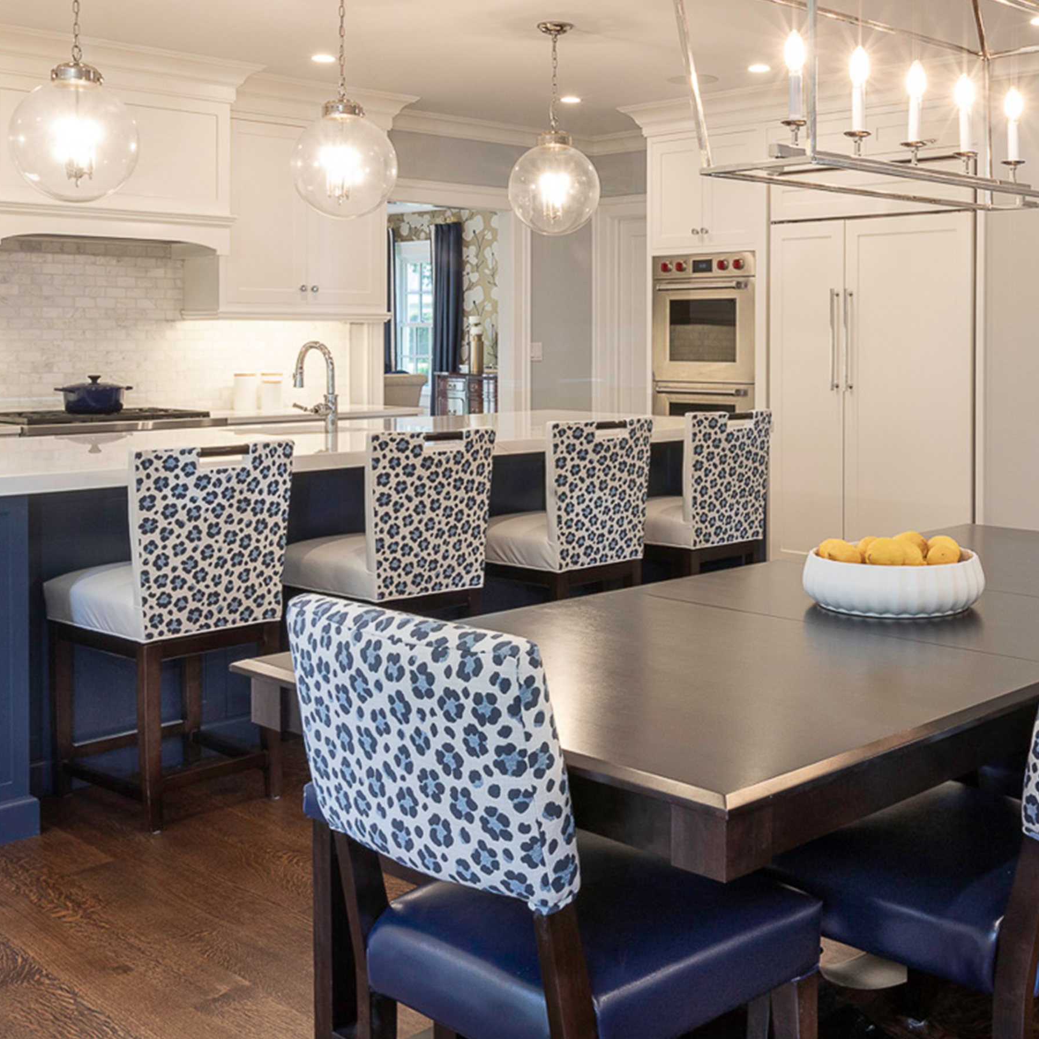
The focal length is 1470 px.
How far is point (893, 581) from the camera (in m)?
2.625
